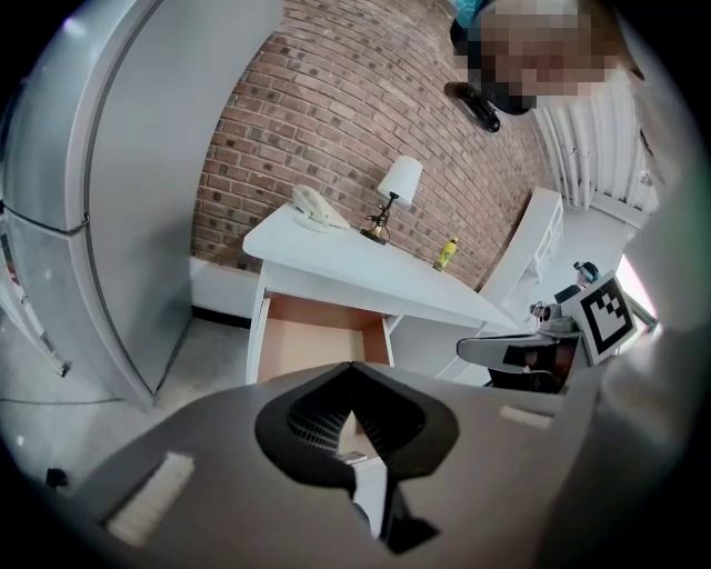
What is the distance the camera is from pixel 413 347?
3.031 ft

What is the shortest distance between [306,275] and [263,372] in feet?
0.762

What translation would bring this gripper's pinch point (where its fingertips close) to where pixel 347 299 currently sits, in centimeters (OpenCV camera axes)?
(-1.7, -1.7, 21.6)

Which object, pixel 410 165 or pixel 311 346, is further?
pixel 410 165

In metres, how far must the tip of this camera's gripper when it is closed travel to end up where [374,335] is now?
0.335

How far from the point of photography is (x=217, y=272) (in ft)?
2.270

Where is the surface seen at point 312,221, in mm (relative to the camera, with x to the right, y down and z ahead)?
(-115, -176, 474)

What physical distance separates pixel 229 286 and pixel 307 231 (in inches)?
26.48

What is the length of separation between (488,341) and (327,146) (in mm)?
811

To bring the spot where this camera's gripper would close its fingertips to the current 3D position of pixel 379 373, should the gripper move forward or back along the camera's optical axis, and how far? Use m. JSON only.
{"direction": "back", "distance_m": 0.027}

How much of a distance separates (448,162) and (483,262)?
99.4 cm

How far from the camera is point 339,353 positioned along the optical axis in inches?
16.17

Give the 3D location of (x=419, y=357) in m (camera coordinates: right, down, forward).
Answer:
(0.385, 0.435, 0.869)

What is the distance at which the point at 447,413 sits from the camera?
0.044 m

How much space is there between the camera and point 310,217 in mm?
506

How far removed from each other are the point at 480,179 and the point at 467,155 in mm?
214

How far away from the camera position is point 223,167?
50.7 centimetres

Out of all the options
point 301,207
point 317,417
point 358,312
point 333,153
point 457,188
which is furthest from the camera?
point 457,188

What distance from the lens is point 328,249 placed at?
294 millimetres

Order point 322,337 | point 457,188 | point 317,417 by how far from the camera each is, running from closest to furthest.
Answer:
point 317,417 → point 322,337 → point 457,188

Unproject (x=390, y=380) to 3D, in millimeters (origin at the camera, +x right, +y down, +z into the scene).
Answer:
(19, 49, 74)

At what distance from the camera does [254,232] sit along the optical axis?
21.2cm

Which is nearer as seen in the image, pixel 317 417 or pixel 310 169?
pixel 317 417

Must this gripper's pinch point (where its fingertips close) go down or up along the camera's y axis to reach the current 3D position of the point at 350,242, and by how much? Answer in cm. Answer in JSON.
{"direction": "up", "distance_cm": 15.5}

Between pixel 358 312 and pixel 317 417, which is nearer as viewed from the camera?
pixel 317 417

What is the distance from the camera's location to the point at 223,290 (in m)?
0.742

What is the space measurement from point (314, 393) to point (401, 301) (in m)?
0.327
